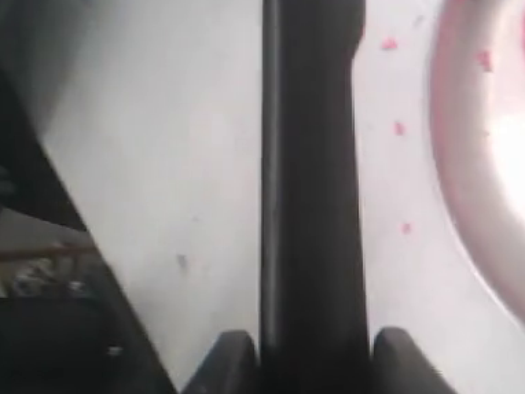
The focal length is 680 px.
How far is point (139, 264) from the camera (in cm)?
53.4
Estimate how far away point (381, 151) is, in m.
0.377
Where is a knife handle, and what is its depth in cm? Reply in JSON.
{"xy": [308, 213], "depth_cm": 11.9}
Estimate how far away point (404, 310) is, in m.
0.349
